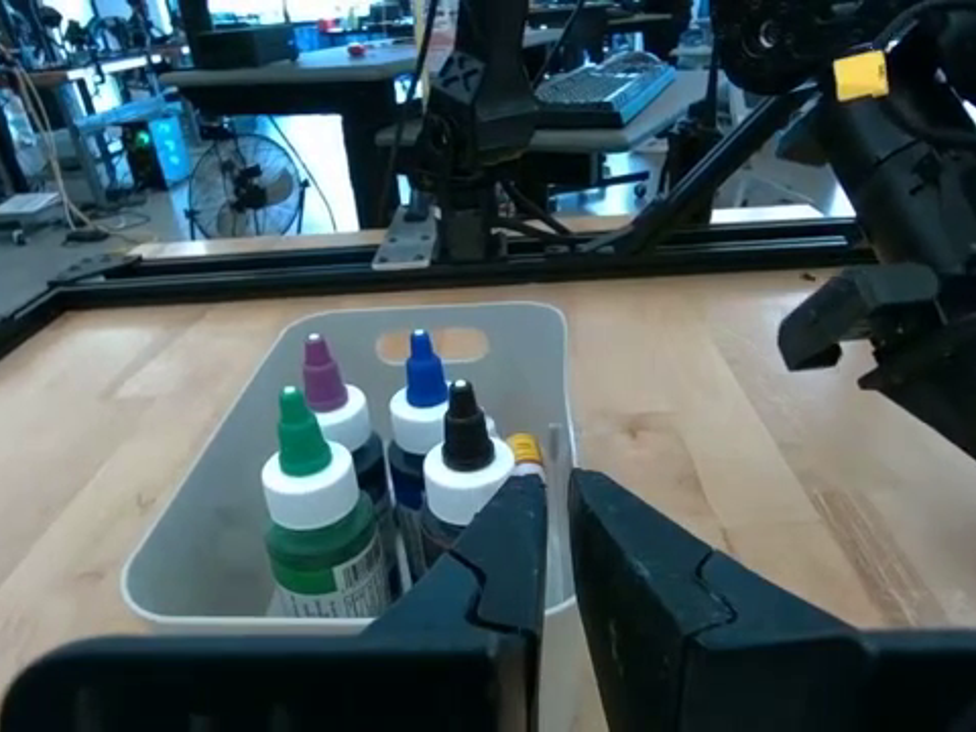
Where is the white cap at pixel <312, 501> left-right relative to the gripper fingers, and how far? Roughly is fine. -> Left: 6 centimeters.
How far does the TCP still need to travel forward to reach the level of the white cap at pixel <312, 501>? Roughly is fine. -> Roughly 7 centimeters.
